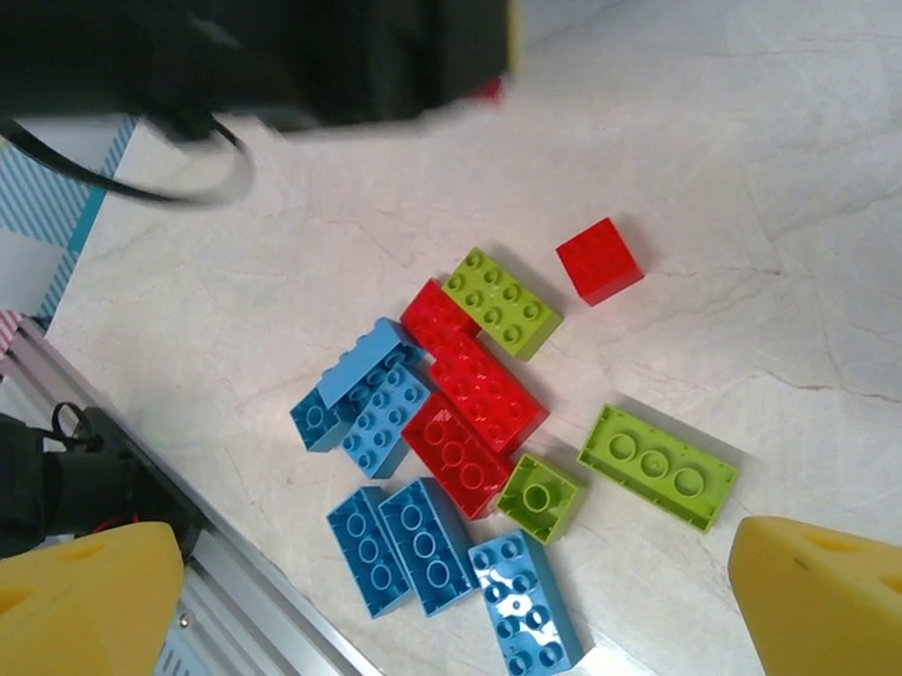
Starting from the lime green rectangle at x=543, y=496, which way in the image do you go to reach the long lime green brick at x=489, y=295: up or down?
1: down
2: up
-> 2
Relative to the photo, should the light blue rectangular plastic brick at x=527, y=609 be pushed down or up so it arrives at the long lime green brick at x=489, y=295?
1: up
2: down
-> 1
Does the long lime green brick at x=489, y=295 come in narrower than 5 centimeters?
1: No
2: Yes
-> 2
